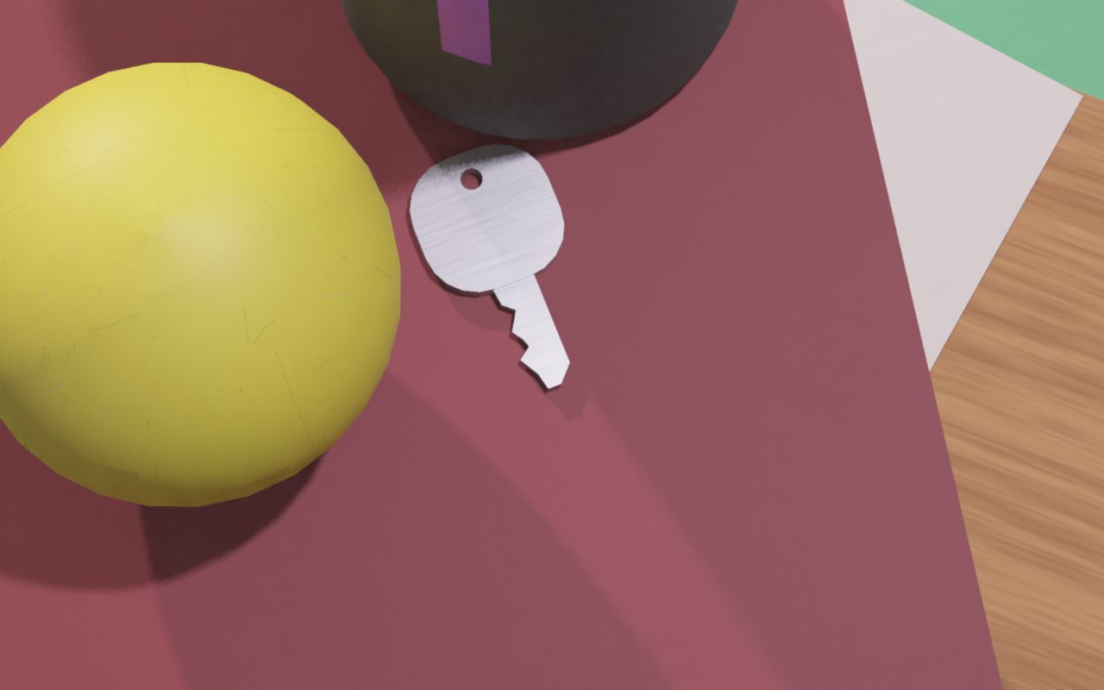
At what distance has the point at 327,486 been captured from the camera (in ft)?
1.84

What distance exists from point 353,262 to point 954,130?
2.299 ft

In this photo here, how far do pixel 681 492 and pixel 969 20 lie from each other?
4.872ft

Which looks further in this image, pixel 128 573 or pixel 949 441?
pixel 949 441

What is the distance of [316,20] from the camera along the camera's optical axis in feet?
1.91

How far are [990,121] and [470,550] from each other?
2.174ft

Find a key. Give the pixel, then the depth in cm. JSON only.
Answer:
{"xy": [496, 241], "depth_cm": 56.8}

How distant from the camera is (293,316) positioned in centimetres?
50.2

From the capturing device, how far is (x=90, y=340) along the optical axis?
497 mm

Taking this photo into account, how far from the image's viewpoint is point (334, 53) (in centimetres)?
58.0

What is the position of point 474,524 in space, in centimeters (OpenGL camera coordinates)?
(-1.3, -3.1, -55.9)

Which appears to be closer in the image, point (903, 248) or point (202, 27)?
point (202, 27)

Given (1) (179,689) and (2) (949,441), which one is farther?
(2) (949,441)

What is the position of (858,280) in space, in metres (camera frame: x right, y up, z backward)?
(0.054, 0.011, -0.570)

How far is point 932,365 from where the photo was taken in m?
1.16

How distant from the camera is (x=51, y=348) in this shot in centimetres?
50.0

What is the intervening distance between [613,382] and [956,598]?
0.07 metres

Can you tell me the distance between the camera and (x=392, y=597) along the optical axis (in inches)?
21.87
